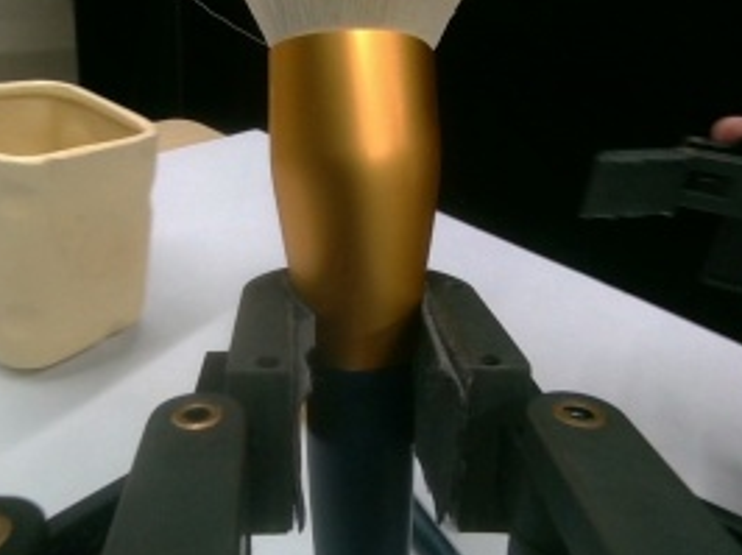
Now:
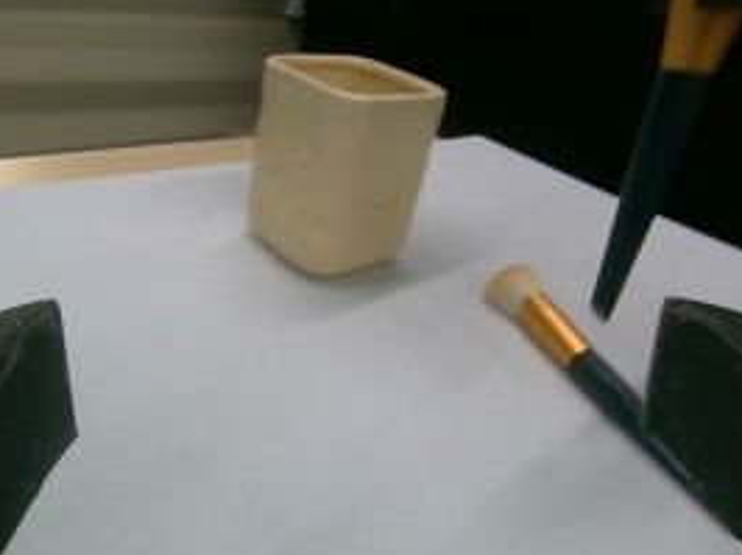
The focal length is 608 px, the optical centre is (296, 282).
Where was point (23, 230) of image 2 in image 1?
out of view
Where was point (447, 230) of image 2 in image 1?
[207, 266]
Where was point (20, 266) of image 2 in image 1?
out of view
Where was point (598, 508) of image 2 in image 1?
out of view
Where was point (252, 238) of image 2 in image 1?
out of view
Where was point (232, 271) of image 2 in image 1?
out of view
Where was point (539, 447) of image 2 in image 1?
out of view
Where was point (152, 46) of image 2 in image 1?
out of view
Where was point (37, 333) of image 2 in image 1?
on the gripper
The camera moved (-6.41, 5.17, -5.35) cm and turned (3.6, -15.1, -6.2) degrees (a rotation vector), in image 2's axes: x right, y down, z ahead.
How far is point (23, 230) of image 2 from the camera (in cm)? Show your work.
In image 1: out of view, so can't triangulate
Depth by eye ≈ 34.6 cm
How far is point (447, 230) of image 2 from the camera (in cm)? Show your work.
In image 1: (207, 266)
Lens distortion: small
Corrected for the turn = (207, 266) rotated by (-3.6, 15.1, 6.2) degrees = (368, 304)
Parallax in x = 368 - 447 = -79 px
Pixels from centre = 368 - 296 = 72 px
Depth = (focal length * move right - pixels from centre * move ahead) / parallax = (608 * (-6.41) - 72 * (-5.35)) / (-79) = (-3897.28 - (-385.2)) / (-79) = -3512.08 / (-79) = 44.5 cm
